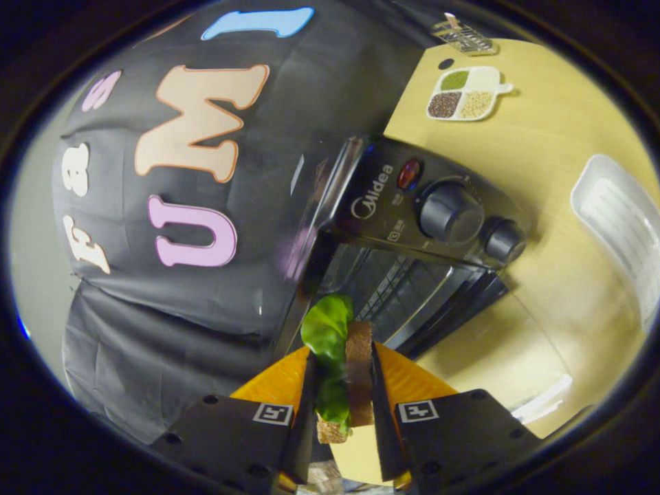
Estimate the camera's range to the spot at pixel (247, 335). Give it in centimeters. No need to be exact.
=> Roughly 88 cm
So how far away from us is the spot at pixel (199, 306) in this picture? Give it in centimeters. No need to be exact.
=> Roughly 80 cm
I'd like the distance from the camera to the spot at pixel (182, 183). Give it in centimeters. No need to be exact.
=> Roughly 49 cm
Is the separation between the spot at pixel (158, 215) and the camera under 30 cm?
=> Nope
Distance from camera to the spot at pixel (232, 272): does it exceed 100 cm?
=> Nope
